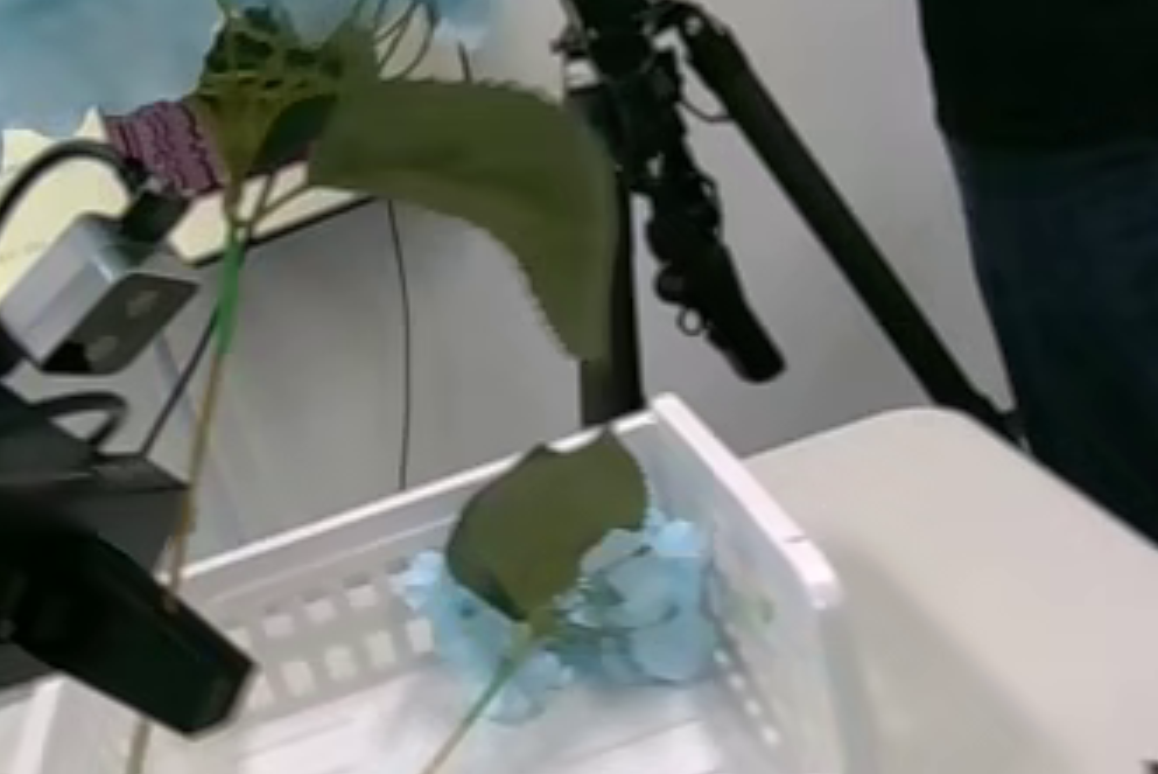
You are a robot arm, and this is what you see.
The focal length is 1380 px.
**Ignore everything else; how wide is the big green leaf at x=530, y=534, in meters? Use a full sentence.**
The breadth of the big green leaf at x=530, y=534 is about 0.057 m.

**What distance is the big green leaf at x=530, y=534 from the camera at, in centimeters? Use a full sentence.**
Relative to the camera, the big green leaf at x=530, y=534 sits at a depth of 68.3 cm.

